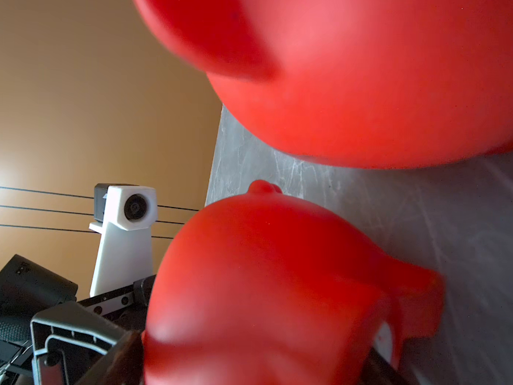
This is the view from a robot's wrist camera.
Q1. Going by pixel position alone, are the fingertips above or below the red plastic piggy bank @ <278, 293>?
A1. In the picture, the fingertips are below the red plastic piggy bank @ <278, 293>.

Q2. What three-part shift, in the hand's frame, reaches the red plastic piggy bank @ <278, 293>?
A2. 0.9 cm right, 3.7 cm up and 1.2 cm back from the fingertips.

